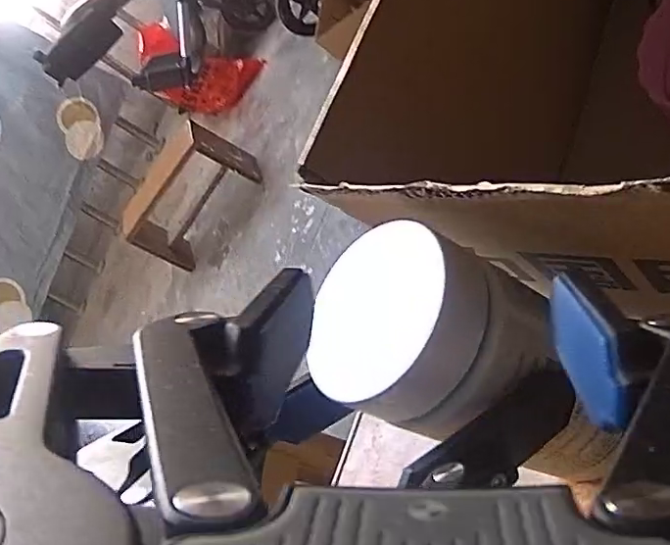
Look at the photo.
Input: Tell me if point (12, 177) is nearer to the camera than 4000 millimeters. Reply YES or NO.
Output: YES.
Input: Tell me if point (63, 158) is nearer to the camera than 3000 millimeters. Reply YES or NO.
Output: YES.
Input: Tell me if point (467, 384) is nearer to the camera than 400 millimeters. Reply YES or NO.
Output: YES.
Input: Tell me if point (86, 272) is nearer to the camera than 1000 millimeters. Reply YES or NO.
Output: NO.
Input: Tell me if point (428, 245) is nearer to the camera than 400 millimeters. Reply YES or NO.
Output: YES.
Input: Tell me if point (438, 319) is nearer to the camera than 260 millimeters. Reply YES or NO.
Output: YES.
